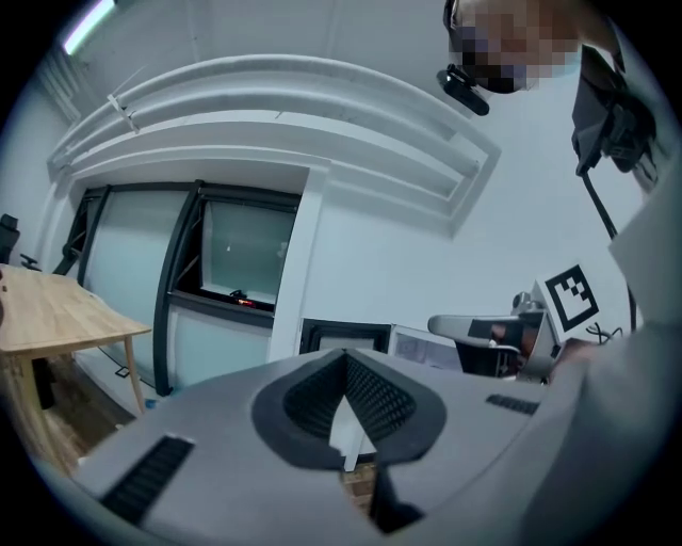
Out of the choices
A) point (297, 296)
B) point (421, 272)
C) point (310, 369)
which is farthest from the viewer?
point (421, 272)

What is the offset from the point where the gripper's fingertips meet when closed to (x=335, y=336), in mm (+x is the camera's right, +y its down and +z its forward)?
(-37, 160, 391)

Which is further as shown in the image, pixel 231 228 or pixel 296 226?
pixel 231 228

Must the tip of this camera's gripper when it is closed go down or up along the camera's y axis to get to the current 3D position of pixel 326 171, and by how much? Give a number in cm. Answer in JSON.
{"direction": "up", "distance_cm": 61.1}

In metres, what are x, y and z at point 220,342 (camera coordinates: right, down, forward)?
(-0.777, 0.451, 0.814)

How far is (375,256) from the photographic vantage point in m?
0.856

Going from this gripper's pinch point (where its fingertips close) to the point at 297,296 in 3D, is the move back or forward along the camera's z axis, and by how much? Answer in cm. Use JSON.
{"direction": "forward", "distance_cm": 56.7}

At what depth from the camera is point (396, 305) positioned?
0.842m

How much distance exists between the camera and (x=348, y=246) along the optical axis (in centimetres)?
82.6

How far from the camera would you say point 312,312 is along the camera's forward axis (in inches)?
28.75

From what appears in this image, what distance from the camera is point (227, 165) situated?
2.412 feet

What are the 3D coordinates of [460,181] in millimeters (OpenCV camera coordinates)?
(851, -651, 933)

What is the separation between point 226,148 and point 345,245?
92.4 centimetres

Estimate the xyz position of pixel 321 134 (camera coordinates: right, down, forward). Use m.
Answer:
(-0.130, -0.781, 0.756)

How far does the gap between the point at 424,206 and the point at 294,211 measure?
914 mm

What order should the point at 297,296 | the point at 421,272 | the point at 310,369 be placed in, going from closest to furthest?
the point at 310,369 < the point at 297,296 < the point at 421,272

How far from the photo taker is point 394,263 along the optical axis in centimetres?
87.9

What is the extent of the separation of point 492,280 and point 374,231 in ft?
2.261

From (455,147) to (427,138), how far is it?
0.714ft

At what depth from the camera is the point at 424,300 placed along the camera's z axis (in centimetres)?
89.2

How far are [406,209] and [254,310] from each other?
44.57 inches

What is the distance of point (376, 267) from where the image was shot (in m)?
0.848

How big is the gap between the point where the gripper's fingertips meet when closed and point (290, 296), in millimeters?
610

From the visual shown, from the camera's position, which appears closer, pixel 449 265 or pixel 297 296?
pixel 297 296

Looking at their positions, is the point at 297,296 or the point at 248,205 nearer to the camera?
the point at 297,296

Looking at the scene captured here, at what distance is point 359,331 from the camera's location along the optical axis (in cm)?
53.8

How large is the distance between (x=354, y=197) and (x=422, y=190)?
0.563 meters
